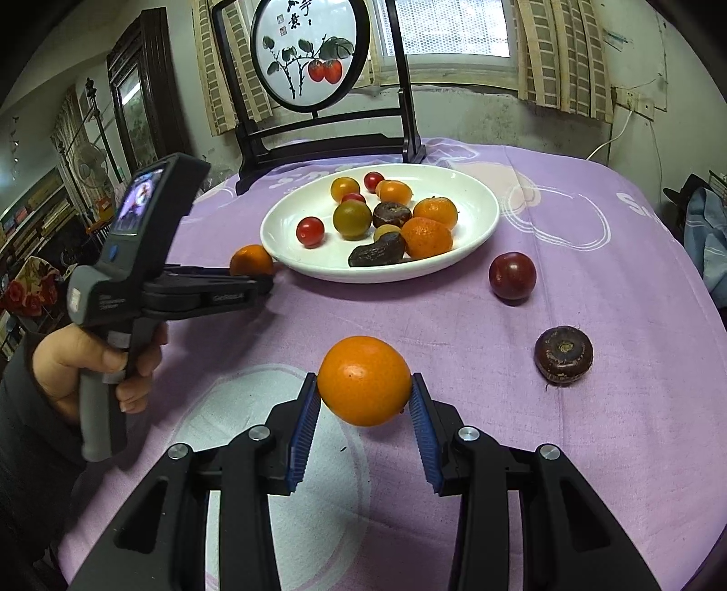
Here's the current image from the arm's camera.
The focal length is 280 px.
i need the depth for the spot at (439,507)

approx. 11.5 centimeters

i need the depth for the spot at (213,394)

approx. 18.5 centimeters

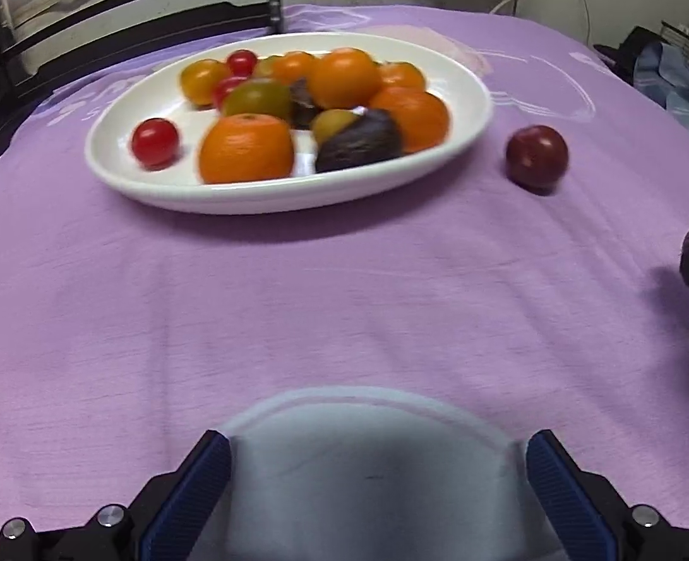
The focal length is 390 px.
i need the depth for the spot at (108,360)

approx. 13.6 centimeters

i need the depth for the spot at (168,61)

approx. 35.1 centimeters

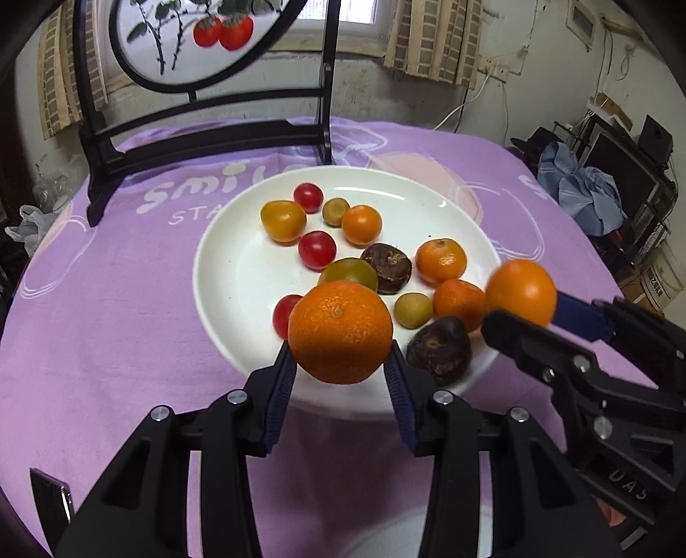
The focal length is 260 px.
i need the depth for the spot at (368,156)

approx. 34.4 centimeters

i need the depth for the spot at (415,103)

approx. 82.9 centimeters

